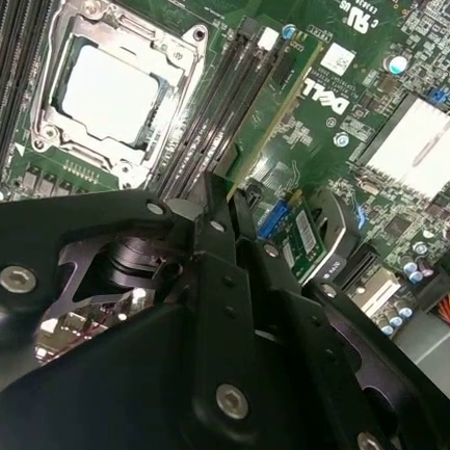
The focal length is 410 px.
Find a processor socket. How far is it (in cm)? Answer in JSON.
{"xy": [118, 79], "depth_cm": 21.0}
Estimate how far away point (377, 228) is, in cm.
24.7
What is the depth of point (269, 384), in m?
0.08
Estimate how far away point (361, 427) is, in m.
0.07
